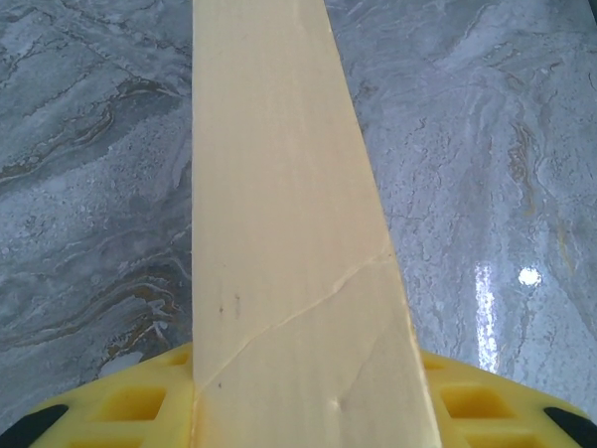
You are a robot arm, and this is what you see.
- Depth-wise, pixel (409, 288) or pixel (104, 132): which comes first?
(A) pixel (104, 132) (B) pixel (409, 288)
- (B) pixel (409, 288)
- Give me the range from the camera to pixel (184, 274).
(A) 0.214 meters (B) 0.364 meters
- (A) 0.214 meters
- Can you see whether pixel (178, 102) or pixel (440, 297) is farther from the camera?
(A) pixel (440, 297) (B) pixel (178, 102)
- (B) pixel (178, 102)
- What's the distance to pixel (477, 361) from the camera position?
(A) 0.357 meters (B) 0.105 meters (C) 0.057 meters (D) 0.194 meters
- (D) 0.194 meters
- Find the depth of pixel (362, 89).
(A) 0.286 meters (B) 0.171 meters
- (A) 0.286 meters
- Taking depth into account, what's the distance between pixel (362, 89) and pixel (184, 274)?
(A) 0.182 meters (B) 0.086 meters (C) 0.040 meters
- (A) 0.182 meters
